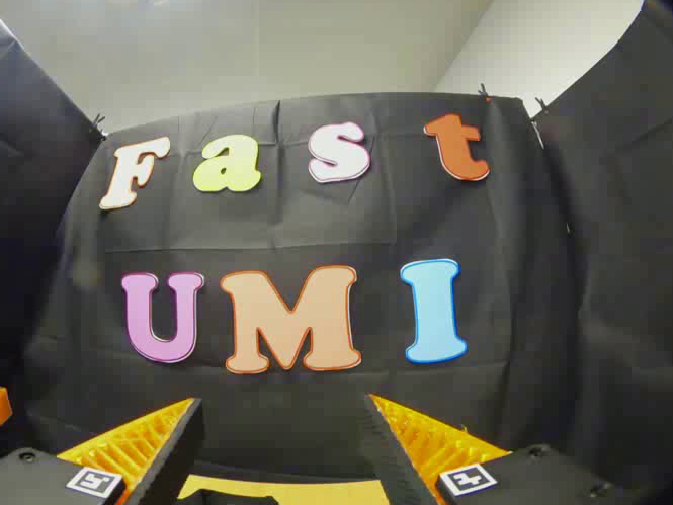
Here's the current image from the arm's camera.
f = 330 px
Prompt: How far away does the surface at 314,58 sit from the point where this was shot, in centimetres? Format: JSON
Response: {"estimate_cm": 196.0}

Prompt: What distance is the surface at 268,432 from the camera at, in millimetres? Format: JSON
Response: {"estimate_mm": 762}

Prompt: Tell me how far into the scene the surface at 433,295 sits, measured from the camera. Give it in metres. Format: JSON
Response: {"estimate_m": 0.878}

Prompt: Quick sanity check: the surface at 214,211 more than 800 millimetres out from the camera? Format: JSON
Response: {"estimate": true}

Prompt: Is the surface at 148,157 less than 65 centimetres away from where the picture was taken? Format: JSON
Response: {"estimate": false}

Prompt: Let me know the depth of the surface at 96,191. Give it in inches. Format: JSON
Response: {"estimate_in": 43.0}

